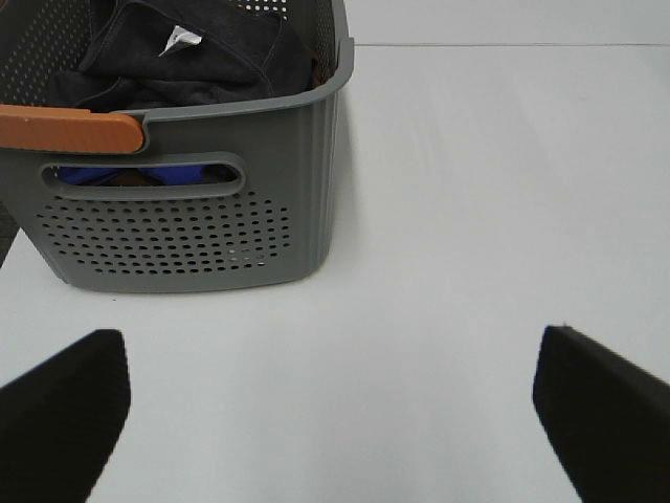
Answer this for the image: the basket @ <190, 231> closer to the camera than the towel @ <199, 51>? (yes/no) yes
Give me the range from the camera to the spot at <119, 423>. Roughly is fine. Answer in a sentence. The estimated depth of the spot at <119, 423> from the camera is 115 mm.
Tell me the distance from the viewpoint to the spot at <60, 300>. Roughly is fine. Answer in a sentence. The camera sees the spot at <60, 300> at a depth of 427 mm.
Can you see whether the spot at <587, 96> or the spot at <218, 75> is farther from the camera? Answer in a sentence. Of the spot at <587, 96> and the spot at <218, 75>, the one sitting further away is the spot at <587, 96>.
